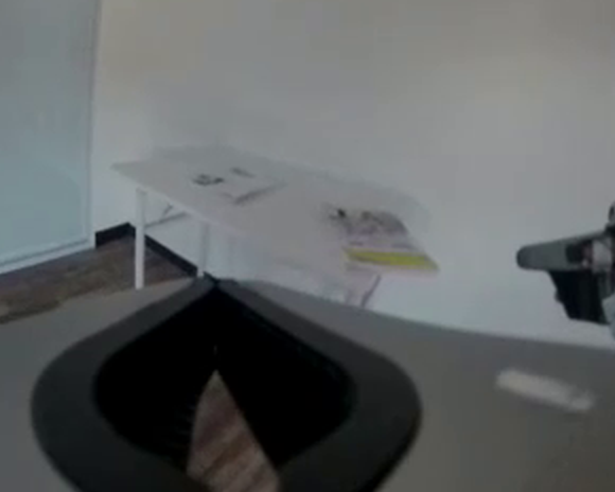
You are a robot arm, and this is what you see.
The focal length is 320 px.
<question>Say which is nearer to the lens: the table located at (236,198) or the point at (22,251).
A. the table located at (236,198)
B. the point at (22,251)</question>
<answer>A.</answer>
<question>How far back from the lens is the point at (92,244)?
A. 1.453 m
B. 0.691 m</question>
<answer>A.</answer>
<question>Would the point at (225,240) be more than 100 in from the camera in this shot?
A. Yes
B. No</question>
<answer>B.</answer>
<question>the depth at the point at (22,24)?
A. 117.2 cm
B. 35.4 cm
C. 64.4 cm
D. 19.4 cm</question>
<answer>C.</answer>
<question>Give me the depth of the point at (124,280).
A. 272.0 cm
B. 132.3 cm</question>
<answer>B.</answer>
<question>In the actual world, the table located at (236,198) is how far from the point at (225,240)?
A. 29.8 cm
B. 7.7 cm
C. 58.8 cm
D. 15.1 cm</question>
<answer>C.</answer>
